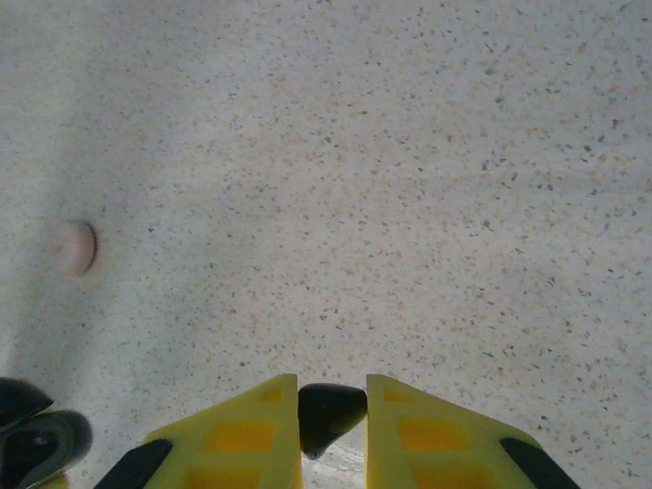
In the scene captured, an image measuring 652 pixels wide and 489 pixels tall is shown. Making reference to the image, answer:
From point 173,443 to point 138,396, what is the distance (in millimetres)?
296

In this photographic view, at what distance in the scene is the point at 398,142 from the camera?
0.24m

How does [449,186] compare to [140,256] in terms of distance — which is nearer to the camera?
[449,186]

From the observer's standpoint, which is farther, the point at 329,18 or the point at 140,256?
the point at 140,256

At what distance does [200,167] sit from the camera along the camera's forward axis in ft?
1.00

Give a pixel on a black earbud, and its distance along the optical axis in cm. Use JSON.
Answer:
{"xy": [324, 416], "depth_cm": 8.3}

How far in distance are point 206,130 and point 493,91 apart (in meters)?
0.20

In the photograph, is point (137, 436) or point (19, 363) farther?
point (19, 363)

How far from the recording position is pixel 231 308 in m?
0.28

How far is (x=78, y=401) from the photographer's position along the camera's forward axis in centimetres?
34.7

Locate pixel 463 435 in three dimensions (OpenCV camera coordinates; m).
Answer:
(0.022, 0.031, 0.065)

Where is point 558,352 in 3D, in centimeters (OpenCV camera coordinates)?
(11.3, 5.1, 19.3)

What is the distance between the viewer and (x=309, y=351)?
252mm

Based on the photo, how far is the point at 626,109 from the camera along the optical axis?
18.9 centimetres

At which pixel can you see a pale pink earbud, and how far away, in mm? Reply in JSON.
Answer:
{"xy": [74, 247], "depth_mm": 337}

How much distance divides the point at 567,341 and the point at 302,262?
15.4 centimetres

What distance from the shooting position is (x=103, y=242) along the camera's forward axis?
348 mm

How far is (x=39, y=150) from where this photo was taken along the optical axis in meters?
0.40

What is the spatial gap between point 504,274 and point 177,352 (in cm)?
23.5
